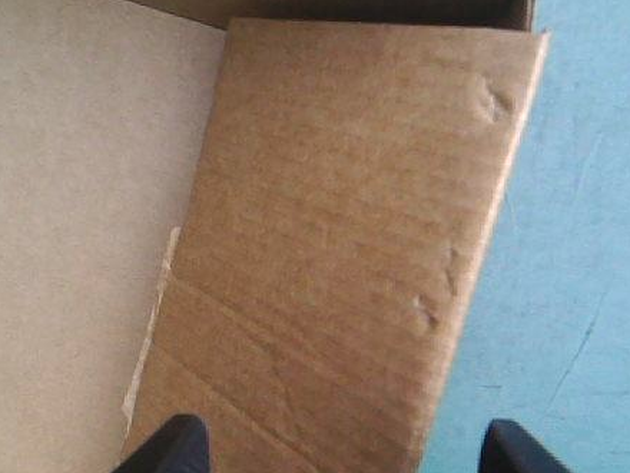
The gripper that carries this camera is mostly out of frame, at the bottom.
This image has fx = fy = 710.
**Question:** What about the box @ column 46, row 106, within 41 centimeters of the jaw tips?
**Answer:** Yes.

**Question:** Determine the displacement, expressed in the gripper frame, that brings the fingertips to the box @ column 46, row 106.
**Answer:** Left 9.5 centimeters; up 4.5 centimeters; forward 13.1 centimeters.

